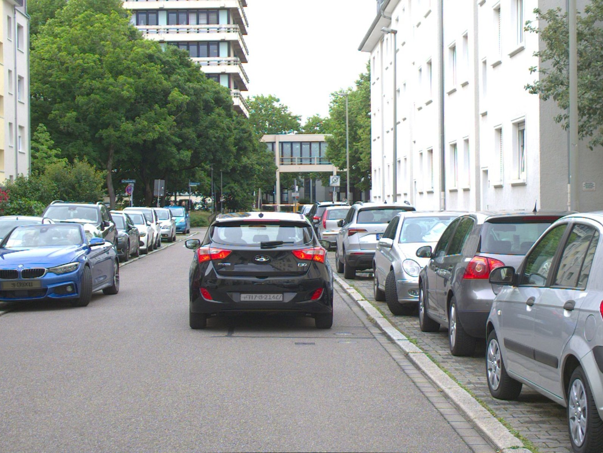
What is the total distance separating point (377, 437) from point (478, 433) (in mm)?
728

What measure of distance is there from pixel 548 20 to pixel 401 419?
65.8ft

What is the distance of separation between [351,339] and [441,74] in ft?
105

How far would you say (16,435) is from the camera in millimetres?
8651

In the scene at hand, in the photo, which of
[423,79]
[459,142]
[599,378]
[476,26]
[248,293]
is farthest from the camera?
[423,79]

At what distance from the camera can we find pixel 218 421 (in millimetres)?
9219

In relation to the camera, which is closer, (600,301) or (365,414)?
(600,301)

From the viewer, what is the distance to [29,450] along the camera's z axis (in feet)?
26.5

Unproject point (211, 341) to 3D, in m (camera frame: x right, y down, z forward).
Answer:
(-1.02, 1.28, 14.58)

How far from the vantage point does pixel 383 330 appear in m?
16.1

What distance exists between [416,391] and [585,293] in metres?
2.73

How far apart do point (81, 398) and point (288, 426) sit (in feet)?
6.65

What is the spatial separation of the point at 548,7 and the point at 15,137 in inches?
1691

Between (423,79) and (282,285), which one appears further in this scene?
(423,79)

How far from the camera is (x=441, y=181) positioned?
151ft

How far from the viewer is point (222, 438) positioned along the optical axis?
8.52 m

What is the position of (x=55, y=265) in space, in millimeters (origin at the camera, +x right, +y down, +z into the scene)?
(-3803, 592, 19992)

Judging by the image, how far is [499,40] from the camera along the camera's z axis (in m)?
34.2

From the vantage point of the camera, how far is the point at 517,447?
26.8ft

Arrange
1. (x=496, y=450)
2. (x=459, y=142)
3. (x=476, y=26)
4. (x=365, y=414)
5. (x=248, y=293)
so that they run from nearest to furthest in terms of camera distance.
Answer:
(x=496, y=450) < (x=365, y=414) < (x=248, y=293) < (x=476, y=26) < (x=459, y=142)

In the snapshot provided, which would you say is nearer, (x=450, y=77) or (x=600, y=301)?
(x=600, y=301)

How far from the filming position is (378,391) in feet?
35.3

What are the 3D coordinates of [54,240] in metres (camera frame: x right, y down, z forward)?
(-4.37, 0.25, 22.83)
